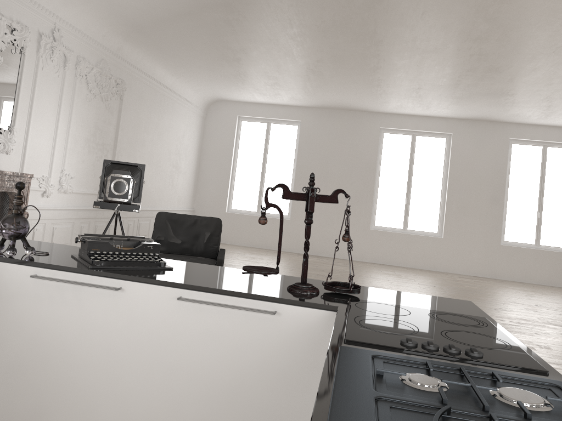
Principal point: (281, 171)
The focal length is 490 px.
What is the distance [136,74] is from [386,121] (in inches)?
250

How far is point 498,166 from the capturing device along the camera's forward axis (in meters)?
11.9

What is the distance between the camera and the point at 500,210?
1180cm

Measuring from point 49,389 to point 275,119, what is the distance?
11366 millimetres

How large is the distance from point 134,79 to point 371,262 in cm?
711

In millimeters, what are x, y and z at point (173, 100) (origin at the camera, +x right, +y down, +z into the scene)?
(-2433, -1627, 11000)

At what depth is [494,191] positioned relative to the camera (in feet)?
38.9

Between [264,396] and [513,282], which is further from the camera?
[513,282]

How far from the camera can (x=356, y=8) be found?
20.4ft

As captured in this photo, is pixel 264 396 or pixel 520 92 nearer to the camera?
pixel 264 396

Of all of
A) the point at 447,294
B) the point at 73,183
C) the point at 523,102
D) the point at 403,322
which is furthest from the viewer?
the point at 523,102

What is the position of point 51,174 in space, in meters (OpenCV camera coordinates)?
(-3.28, 0.04, 6.95)

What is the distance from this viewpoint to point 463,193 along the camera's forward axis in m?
12.0

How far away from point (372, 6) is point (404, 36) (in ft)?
3.62

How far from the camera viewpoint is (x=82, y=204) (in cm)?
783

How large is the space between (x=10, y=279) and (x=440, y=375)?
1.69 metres

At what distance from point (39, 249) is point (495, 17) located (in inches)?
228

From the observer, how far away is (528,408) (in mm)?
943

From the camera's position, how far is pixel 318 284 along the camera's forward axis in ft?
7.18

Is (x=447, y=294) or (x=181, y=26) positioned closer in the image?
(x=181, y=26)

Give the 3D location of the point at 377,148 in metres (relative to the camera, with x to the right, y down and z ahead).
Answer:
(2.48, -0.59, 12.41)

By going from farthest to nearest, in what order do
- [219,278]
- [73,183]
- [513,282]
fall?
[513,282]
[73,183]
[219,278]

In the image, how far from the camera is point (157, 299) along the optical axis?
185cm
